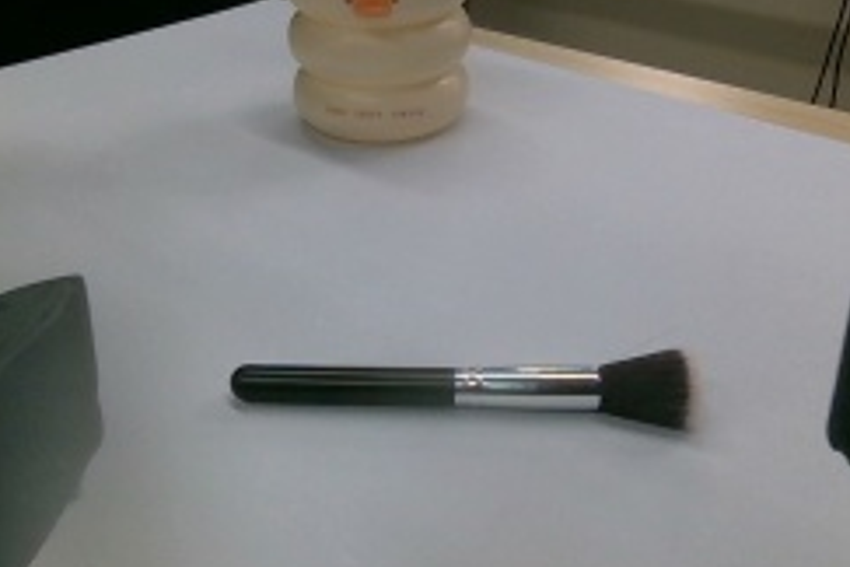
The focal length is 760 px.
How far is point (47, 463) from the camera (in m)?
0.078
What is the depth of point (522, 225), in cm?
34.6
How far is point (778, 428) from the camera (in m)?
0.235
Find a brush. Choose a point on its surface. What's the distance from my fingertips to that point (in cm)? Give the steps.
Where the fingertips would meet: at (454, 294), depth ≈ 11.2 cm
Brush: at (634, 386), depth ≈ 23.6 cm
Ahead = object depth - fingertip depth = 23.6 - 11.2 = 12.4 cm
Right of the fingertips ≈ 6.6 cm
Down from the fingertips ≈ 3.6 cm
Total distance = sqrt(ahead^2 + right^2 + down^2) = sqrt(12.4^2 + 6.6^2 + 3.6^2) = 14.5 cm
